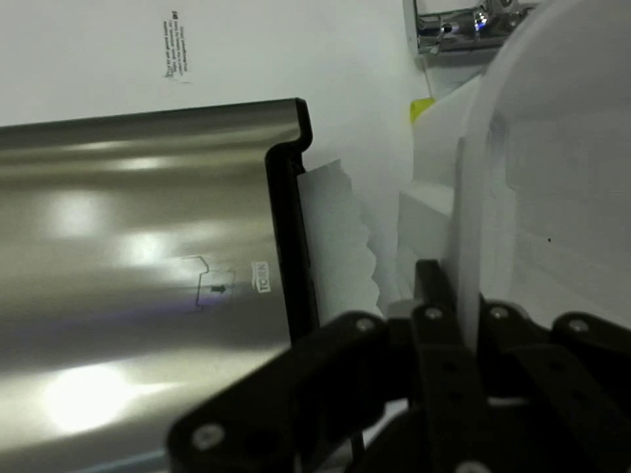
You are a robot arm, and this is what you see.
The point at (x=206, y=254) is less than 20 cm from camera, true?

No.

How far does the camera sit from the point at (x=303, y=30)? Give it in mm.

Approximately 651 mm.

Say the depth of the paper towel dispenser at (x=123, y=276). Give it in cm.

Approximately 38.0 cm.

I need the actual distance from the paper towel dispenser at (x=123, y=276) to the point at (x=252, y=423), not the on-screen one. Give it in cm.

Approximately 32.1 cm.

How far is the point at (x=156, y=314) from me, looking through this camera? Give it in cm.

Approximately 37.3 cm.

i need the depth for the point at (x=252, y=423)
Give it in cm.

Approximately 8.9 cm.

